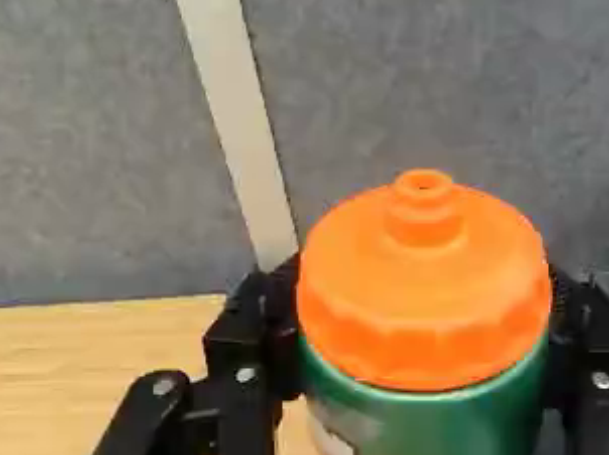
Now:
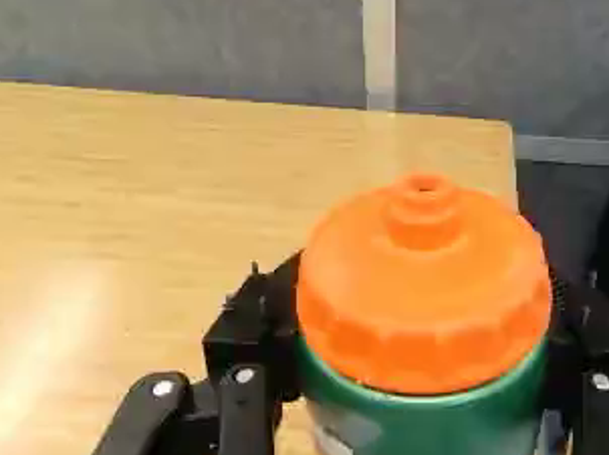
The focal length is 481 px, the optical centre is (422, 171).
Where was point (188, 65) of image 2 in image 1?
out of view
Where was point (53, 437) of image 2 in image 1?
out of view
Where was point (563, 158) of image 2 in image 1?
hidden
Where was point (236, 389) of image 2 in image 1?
on the gripper
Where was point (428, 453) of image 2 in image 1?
moved
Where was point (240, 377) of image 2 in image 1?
on the gripper
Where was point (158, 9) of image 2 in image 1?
out of view
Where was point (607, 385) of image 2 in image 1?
on the gripper
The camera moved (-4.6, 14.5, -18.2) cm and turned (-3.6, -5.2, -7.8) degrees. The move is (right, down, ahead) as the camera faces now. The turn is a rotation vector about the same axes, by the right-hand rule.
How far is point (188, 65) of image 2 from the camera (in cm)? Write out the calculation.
In image 1: out of view, so can't triangulate
Depth by eye ≈ 65.0 cm
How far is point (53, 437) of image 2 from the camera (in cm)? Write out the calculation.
In image 1: out of view, so can't triangulate
Depth by eye ≈ 31.0 cm
